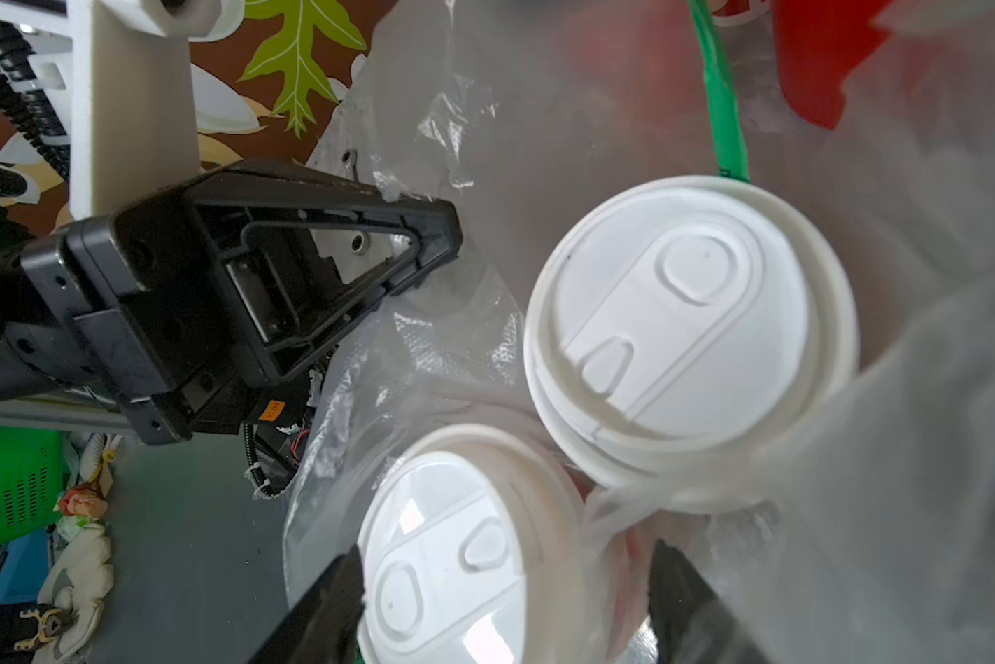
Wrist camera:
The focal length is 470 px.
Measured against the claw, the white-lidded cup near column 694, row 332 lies right.
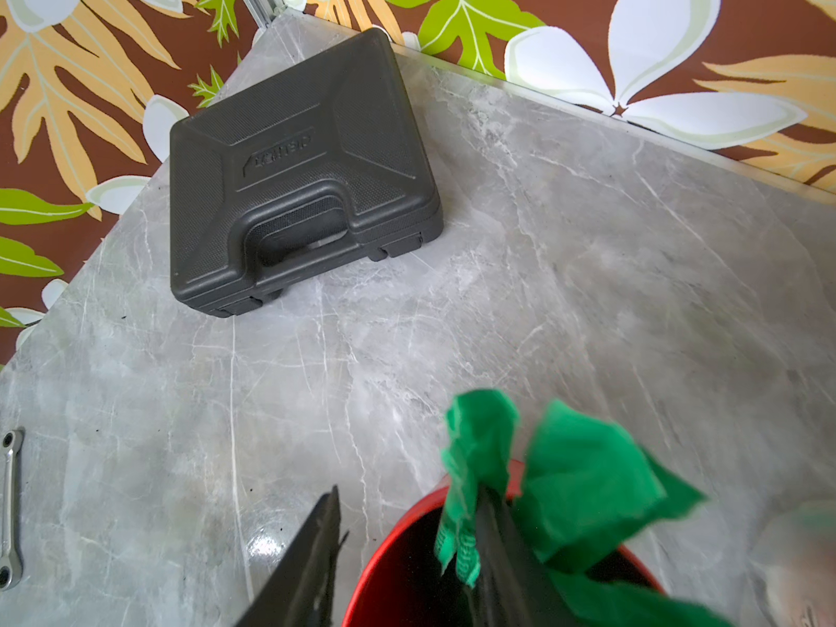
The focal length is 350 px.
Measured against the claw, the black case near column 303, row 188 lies left.
